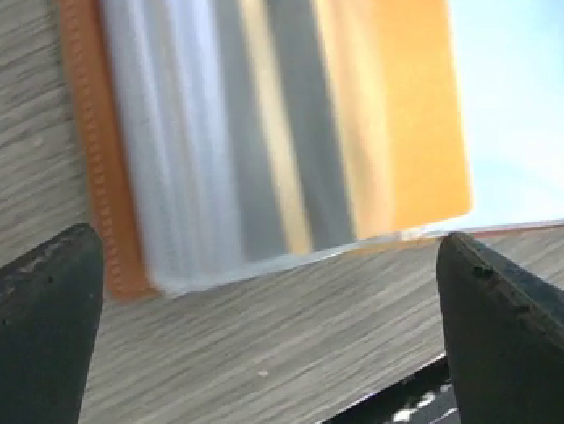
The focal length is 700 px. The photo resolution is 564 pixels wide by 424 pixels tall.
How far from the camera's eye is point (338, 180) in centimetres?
18.7

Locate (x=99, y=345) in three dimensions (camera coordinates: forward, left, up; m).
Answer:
(0.205, 0.053, -0.038)

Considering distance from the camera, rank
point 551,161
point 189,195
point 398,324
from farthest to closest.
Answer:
point 398,324
point 551,161
point 189,195

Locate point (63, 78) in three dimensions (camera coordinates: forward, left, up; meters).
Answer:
(0.187, 0.059, 0.036)

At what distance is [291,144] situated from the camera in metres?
0.182

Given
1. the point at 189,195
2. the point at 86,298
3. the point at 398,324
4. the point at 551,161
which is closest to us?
the point at 86,298

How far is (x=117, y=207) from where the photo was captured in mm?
189

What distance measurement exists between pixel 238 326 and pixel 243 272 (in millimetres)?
33

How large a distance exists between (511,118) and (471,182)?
21mm

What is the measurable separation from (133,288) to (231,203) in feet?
0.138

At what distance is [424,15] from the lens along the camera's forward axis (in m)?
0.183

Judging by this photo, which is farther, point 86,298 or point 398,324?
point 398,324

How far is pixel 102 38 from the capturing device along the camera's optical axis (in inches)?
6.99

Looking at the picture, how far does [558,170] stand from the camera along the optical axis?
0.202 m

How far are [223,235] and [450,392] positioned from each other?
0.103m

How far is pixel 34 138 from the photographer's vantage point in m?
0.189

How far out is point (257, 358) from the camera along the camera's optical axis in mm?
218

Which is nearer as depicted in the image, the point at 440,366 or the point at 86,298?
the point at 86,298

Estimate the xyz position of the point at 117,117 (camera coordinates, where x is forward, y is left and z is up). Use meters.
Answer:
(0.182, 0.043, 0.025)

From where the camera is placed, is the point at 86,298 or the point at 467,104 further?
the point at 467,104

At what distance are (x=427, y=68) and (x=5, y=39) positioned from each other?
11.3cm

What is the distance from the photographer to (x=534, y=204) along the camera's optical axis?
204 millimetres

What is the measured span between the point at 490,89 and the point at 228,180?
7.7cm
